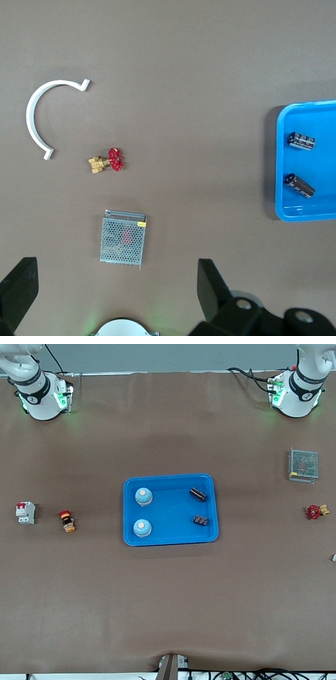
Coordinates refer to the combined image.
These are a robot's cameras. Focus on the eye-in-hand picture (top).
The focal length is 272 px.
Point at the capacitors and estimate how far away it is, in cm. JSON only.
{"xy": [300, 185], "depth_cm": 59.9}
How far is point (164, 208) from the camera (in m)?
0.649
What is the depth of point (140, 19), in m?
0.566
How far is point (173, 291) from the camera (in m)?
0.693
